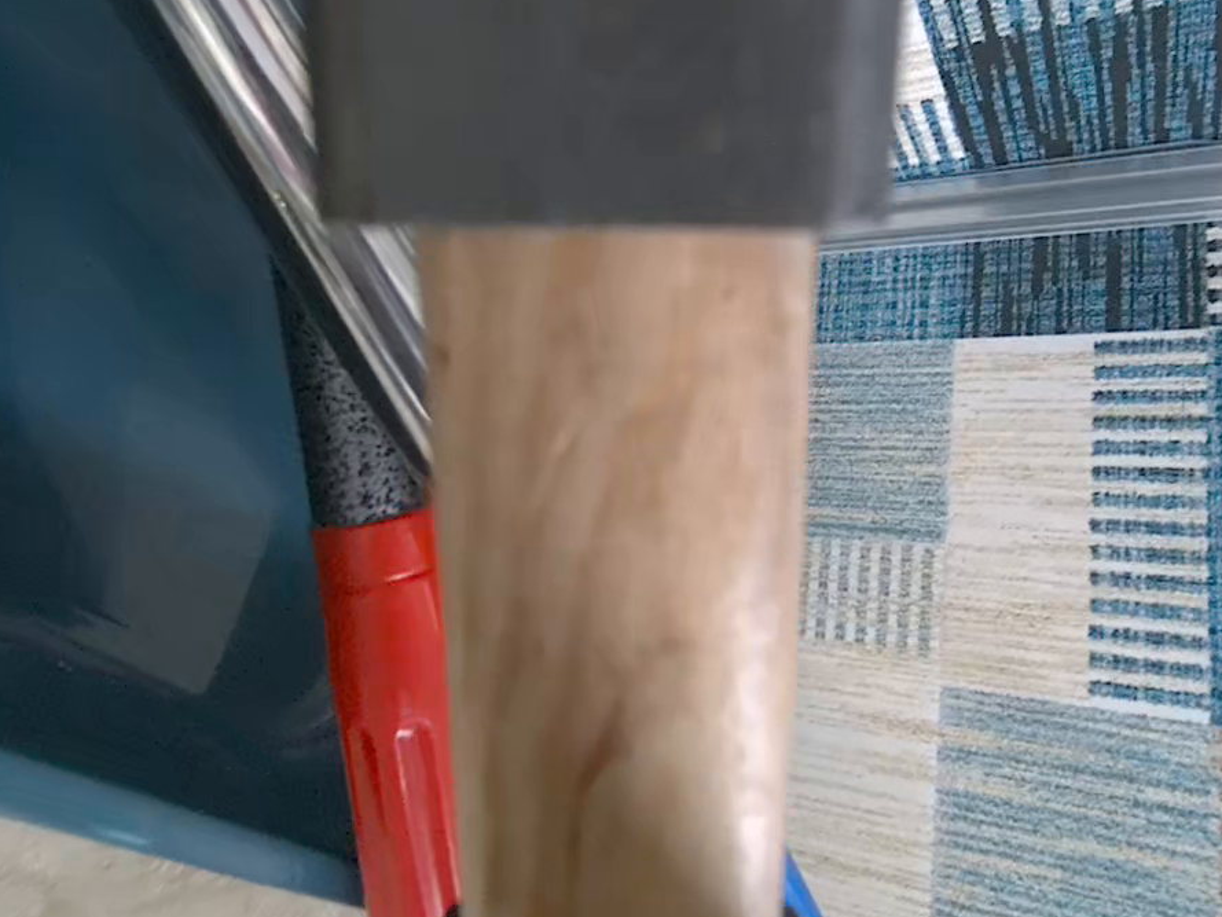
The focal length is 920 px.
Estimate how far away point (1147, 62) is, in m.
0.495
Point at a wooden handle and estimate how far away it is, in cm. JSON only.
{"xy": [616, 347], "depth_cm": 5.1}
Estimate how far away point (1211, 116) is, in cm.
53.0
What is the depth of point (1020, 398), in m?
0.599
